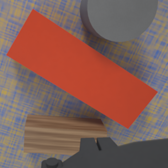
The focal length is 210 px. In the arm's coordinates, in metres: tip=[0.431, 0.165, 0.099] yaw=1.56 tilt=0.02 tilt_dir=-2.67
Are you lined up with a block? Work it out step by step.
Block: pixel (80, 70)
Where the gripper would land: (73, 88)
Gap right in the image ≈ 0.006 m
Gap up in the image ≈ 0.016 m
Image right, in the arm's axes = (cos(yaw), sin(yaw)) = (cos(1.56), sin(1.56)) = (0.011, 1.000)
Image up, in the arm's axes = (-sin(yaw), cos(yaw)) = (-1.000, 0.011)
Move = gap right * image right + gap up * image up = 0.006 * (0.011, 1.000) + 0.016 * (-1.000, 0.011) = (-0.016, 0.006) m
Target = tip + move = (0.431, 0.165) + (-0.016, 0.006) = (0.415, 0.171) m
Distance to move = sqrt((-0.016)^2 + 0.006^2) = 0.017 m
Lined up (within 0.02 m)? 0.017 < 0.02, so yes
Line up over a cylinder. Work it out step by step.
Cylinder: pixel (118, 16)
Where the gripper would land: (73, 88)
Gap right in the image ≈ 0.031 m
Gap up in the image ≈ 0.059 m
Image right, in the arm's axes = (cos(yaw), sin(yaw)) = (cos(1.56), sin(1.56)) = (0.011, 1.000)
Image up, in the arm's axes = (-sin(yaw), cos(yaw)) = (-1.000, 0.011)
Move = gap right * image right + gap up * image up = 0.031 * (0.011, 1.000) + 0.059 * (-1.000, 0.011) = (-0.059, 0.032) m
Target = tip + move = (0.431, 0.165) + (-0.059, 0.032) = (0.372, 0.197) m
Distance to move = sqrt((-0.059)^2 + 0.032^2) = 0.067 m
Lined up already (within 0.02 m)? 0.067 >= 0.02, so no
